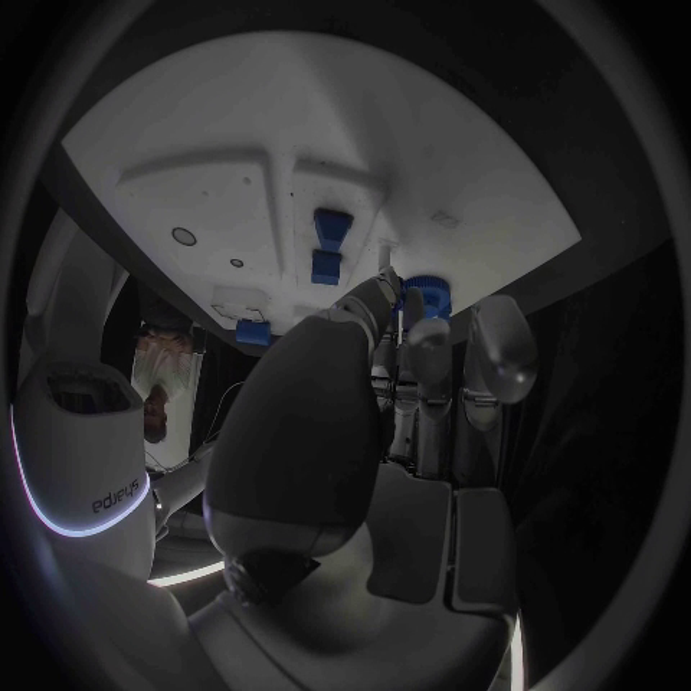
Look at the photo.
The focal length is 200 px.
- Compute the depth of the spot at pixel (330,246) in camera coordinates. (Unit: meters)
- 0.114 m.
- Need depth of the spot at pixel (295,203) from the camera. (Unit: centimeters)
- 10.4 cm.
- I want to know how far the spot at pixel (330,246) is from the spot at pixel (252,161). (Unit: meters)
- 0.060 m.
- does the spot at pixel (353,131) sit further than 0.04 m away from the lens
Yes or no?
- Yes.
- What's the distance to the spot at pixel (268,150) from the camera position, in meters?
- 0.080 m.
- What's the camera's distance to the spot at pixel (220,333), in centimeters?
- 46.7 cm.
